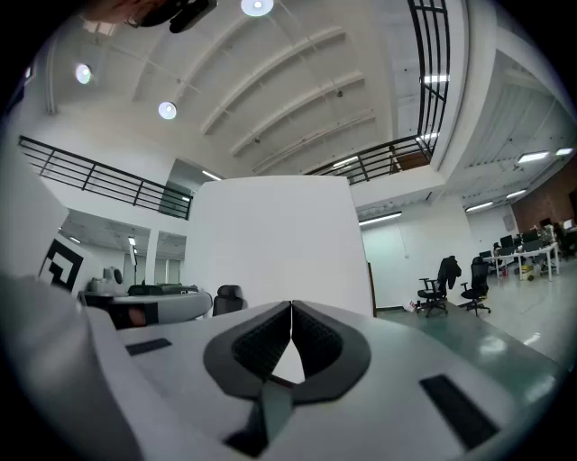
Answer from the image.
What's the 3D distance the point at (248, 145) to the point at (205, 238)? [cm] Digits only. 468.5
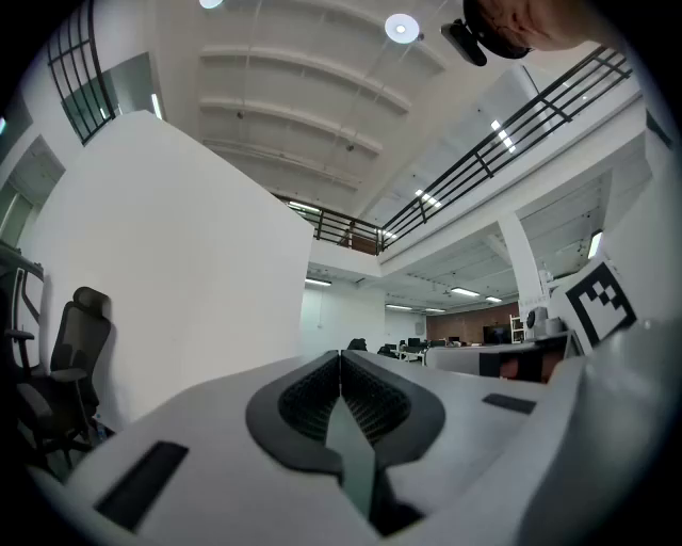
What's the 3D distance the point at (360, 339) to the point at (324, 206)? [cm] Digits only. 557.4
